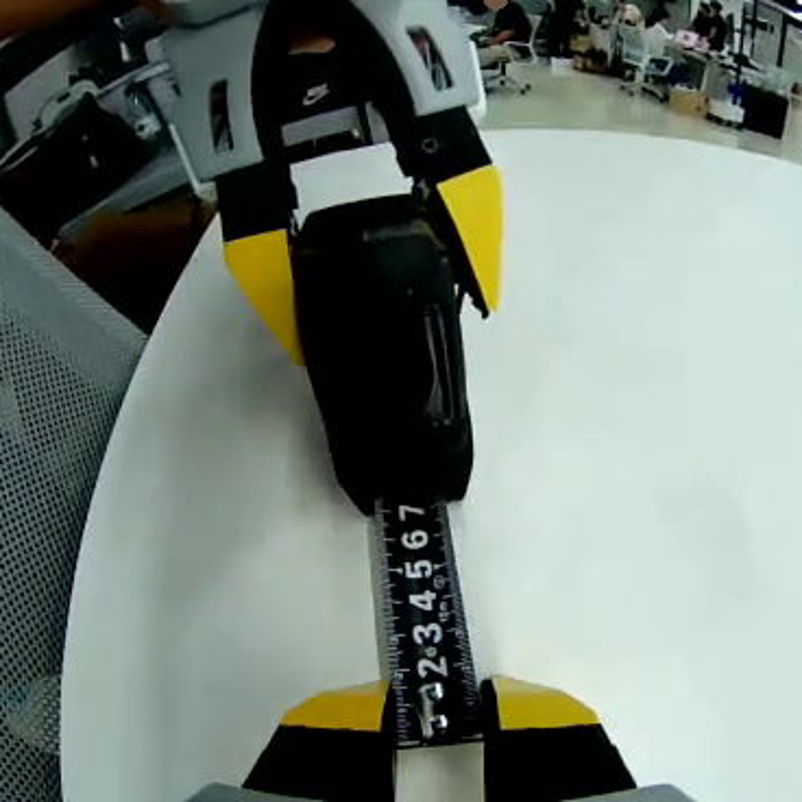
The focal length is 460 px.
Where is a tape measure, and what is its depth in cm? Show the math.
Position in the image: (426, 650)
Edge pixels: (379, 629), (463, 615)
Span in pixels = √((463 − 379)² + (629 − 615)²) = 85 px
True span ≈ 2.4 cm
Distance = focal length × true span / span in pixels = 460 × 2.4 / 85 = 13.0 cm
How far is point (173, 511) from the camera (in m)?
0.17
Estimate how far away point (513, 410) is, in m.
0.18
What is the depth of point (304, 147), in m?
0.77
